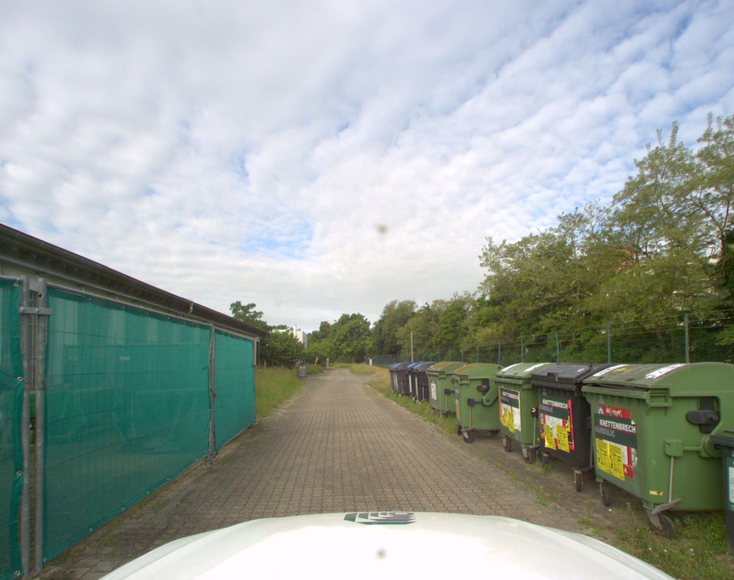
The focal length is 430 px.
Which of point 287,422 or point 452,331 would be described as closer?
point 287,422

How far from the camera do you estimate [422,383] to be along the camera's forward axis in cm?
1321

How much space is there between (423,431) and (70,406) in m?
6.93

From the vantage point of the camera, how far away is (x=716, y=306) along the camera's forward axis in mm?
20714

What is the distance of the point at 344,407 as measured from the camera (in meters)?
13.5

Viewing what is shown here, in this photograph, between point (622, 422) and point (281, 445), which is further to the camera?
point (281, 445)

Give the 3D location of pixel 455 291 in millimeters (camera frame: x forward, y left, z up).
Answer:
(72315, -15032, -613)

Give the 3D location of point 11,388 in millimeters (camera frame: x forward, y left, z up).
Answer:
(2598, 2175, -602)

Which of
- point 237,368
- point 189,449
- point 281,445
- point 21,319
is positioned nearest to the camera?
point 21,319

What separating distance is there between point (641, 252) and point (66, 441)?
34.7 metres

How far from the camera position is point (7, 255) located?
905cm

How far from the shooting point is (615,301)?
26253 millimetres

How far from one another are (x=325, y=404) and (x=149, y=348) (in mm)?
11402

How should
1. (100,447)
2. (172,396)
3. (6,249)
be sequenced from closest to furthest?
1. (100,447)
2. (172,396)
3. (6,249)

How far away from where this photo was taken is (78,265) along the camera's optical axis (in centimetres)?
1081

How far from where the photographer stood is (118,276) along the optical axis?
41.1 feet

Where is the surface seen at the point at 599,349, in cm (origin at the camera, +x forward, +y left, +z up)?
(3139, -1743, -446)

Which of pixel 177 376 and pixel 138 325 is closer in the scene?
pixel 138 325

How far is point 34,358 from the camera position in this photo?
8.97ft

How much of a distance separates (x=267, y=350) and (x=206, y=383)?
3075cm

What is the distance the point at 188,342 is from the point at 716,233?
28.9 metres

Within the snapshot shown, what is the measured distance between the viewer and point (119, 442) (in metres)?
3.64

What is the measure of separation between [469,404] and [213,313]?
17.6m
